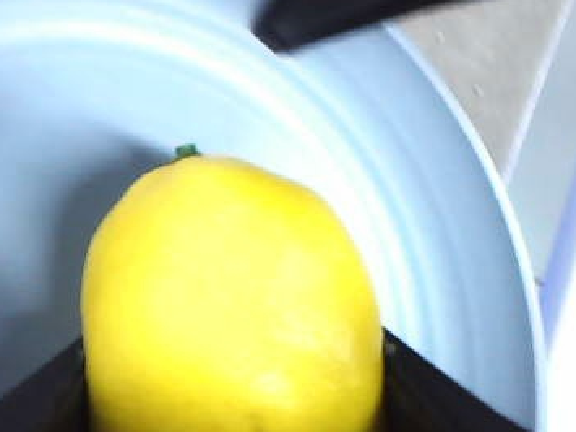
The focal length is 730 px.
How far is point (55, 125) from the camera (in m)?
0.194
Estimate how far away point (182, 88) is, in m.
0.206
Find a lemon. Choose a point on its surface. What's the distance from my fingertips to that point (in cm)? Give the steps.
Where the fingertips would meet: at (241, 379), depth ≈ 12.3 cm
Lemon: at (232, 332), depth ≈ 9.7 cm
Ahead = object depth − fingertip depth = 9.7 − 12.3 = -2.6 cm
Right of the fingertips ≈ -0.1 cm
Down from the fingertips ≈ -1.2 cm
Distance = √(ahead² + right² + down²) = √((-2.6)² + (-0.1)² + (-1.2)²) = 2.9 cm
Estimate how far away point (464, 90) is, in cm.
32.4
